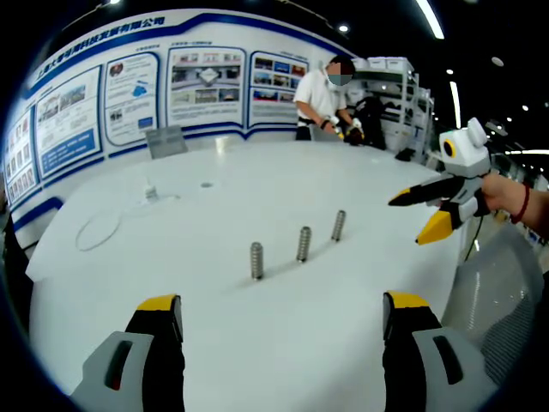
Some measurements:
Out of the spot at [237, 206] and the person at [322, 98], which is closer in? The spot at [237, 206]
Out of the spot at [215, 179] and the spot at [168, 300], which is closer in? The spot at [168, 300]
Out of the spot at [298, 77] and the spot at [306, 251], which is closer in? The spot at [306, 251]
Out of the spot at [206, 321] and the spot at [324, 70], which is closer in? The spot at [206, 321]
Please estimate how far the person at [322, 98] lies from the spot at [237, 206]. 141.0 centimetres
